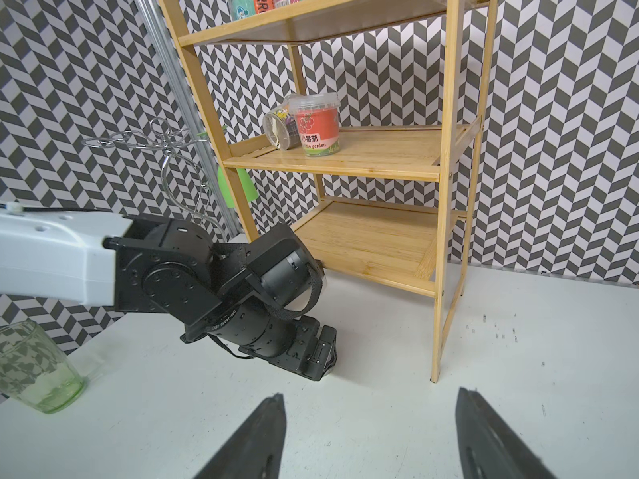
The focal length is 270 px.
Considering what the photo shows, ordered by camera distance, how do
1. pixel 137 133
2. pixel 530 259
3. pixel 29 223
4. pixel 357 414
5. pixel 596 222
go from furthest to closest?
pixel 137 133
pixel 530 259
pixel 596 222
pixel 357 414
pixel 29 223

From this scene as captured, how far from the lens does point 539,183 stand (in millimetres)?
492

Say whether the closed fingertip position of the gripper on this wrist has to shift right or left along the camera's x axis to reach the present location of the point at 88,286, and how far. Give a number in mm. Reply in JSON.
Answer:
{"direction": "left", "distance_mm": 179}

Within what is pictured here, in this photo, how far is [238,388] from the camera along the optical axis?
0.440 meters

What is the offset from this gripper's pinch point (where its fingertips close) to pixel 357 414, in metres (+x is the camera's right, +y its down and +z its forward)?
(0.045, 0.180, 0.279)

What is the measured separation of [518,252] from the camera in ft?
1.859

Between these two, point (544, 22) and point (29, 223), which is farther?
point (544, 22)

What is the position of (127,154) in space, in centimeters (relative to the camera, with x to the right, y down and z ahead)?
(-48.9, -20.3, 75.4)

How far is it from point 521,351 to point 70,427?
715 mm

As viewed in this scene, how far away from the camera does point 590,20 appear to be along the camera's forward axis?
1.223 ft

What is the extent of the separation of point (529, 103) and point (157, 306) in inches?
24.32

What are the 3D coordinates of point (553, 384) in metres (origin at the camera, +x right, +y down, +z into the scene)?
(0.345, 0.199, 0.354)

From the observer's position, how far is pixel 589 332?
407mm

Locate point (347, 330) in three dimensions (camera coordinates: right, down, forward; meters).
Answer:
(0.056, 0.160, 0.493)

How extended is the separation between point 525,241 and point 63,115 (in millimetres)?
1036

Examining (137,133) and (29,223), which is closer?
(29,223)

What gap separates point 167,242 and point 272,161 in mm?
198

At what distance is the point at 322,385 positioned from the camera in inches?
16.38

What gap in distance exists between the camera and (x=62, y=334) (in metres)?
0.639

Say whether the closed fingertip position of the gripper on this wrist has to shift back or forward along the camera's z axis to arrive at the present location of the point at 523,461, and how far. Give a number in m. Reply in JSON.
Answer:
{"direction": "back", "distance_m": 0.039}

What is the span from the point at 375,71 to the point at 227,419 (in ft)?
2.102

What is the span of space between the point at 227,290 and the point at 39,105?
0.662 metres

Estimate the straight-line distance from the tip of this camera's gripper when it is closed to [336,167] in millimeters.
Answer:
261

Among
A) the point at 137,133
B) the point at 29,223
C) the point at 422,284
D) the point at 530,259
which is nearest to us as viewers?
the point at 29,223

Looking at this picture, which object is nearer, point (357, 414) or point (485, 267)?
point (357, 414)

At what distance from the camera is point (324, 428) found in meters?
0.367

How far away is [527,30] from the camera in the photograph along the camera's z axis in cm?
40.9
